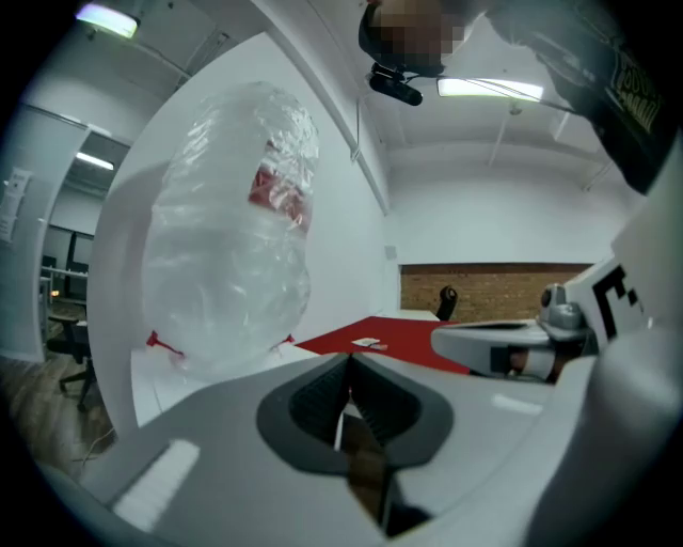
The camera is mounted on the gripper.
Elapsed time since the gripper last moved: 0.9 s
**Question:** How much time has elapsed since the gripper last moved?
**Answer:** The elapsed time since the gripper last moved is 0.9 s.

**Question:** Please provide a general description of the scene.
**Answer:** The wide-angle view shows an indoor workspace with white walls, ceiling lights and a gripper in the foreground. A large, clear plastic bag stands upright on the left, and a red surface lies beyond the gripper. A person is partly visible at the upper right.

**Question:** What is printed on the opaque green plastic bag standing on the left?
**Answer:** The plastic bag on the left is not opaque green; it is clear, with a red patch visible on it.

**Question:** Out of the brick wall at (490, 288) and pixel (233, 238), which is closer in?
**Answer:** Pixel (233, 238).

**Question:** What is the direct line distance between pixel (426, 188) and the brick wall at (490, 288)?
**Answer:** 1.63 m.

**Question:** If I'm looking through this camera, how far away is pixel (426, 188)?
**Answer:** 1.99 m.

**Question:** Say whether pixel (310, 243) is located less than 1.2 m from the camera that shot this. True or false?
**Answer:** True.

